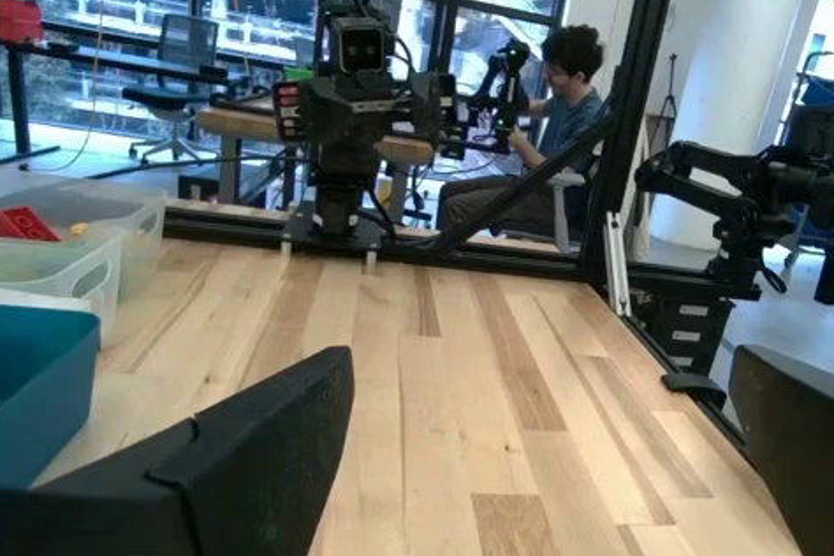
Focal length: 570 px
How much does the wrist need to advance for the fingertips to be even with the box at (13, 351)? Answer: 0.223 meters
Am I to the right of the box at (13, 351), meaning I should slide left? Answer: yes
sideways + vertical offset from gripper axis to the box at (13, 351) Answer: left: 0.321 meters, then down: 0.113 meters
